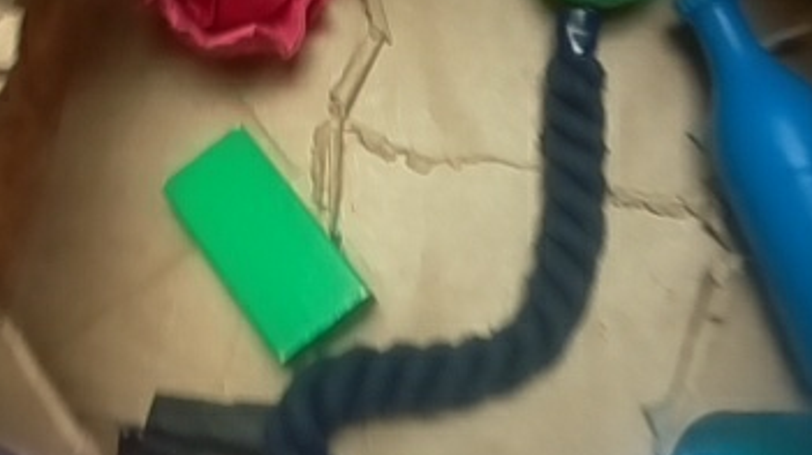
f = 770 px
> will need to grip the green block, how wide is it
(Unit: inches) Round it.
approx. 1 inch
> Report the depth value at the green block. (Unit: inches) Round it.
approx. 8 inches
